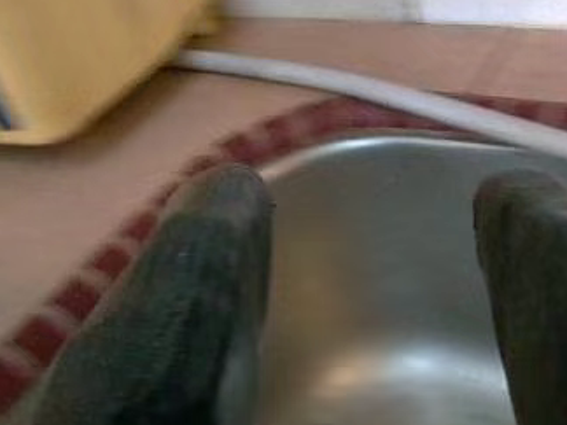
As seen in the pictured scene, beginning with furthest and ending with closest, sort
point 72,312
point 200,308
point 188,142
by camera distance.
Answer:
1. point 188,142
2. point 72,312
3. point 200,308

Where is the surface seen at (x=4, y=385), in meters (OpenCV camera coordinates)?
(-0.095, 0.059, 0.252)

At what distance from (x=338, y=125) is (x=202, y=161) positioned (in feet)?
0.214

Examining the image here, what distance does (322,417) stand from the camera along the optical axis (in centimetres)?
37.0

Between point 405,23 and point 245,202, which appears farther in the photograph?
point 405,23

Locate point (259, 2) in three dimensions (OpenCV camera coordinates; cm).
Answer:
(-1.4, -12.5, 40.9)

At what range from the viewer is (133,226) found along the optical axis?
11.65 inches

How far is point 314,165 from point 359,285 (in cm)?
6.8

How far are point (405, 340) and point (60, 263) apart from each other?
172mm

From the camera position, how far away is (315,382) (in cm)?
36.8

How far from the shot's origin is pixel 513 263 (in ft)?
0.273

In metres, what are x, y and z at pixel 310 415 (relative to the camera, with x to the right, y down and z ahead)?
(0.014, 0.104, 0.368)

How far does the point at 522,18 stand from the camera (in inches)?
12.79

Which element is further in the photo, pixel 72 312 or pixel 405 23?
pixel 405 23

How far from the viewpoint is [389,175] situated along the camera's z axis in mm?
309

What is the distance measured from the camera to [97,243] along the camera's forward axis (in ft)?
0.985

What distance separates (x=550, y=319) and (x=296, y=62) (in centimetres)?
32.4

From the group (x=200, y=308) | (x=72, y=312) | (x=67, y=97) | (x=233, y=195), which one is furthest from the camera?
(x=67, y=97)

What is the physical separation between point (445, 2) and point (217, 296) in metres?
0.312

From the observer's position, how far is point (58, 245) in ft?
1.006

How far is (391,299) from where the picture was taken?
1.136ft

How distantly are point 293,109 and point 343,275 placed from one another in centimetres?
8.5

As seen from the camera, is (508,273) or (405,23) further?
(405,23)
